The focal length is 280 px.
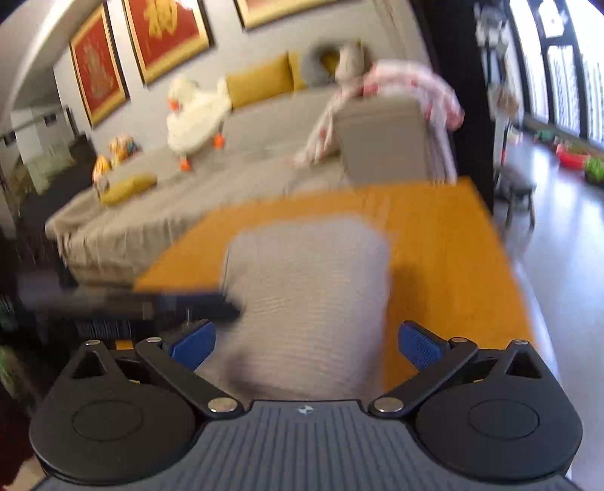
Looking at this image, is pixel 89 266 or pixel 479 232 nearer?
pixel 479 232

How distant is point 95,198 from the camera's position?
179.2 cm

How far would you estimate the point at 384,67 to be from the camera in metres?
0.806

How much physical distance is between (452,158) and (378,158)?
23.21 inches

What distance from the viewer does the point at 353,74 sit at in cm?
107.5

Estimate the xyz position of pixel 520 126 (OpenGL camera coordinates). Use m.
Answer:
(2.604, 1.568, -2.397)

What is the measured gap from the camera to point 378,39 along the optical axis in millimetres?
1086

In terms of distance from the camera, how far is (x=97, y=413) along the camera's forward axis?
0.133ft

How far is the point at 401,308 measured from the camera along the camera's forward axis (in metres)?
0.234

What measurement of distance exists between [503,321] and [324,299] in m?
0.153

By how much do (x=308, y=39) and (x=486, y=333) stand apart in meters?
1.585

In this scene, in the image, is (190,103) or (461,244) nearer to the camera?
(461,244)

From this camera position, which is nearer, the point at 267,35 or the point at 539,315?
the point at 539,315

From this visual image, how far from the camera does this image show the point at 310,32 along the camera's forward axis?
1.154 metres

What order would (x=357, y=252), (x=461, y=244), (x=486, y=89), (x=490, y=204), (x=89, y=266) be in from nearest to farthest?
1. (x=357, y=252)
2. (x=461, y=244)
3. (x=486, y=89)
4. (x=490, y=204)
5. (x=89, y=266)

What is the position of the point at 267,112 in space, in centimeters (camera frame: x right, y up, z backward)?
(-19.3, 72.6, -128.9)

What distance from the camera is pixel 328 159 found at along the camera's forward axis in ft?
3.007

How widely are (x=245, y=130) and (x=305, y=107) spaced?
0.354 meters

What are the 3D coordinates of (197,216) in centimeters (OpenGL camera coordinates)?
(-39.2, 14.4, -96.0)

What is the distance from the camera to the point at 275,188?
85.4 cm

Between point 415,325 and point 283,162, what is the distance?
1060 mm

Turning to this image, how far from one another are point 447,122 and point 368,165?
15.85 inches

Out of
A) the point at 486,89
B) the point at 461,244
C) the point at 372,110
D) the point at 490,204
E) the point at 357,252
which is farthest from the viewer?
the point at 490,204
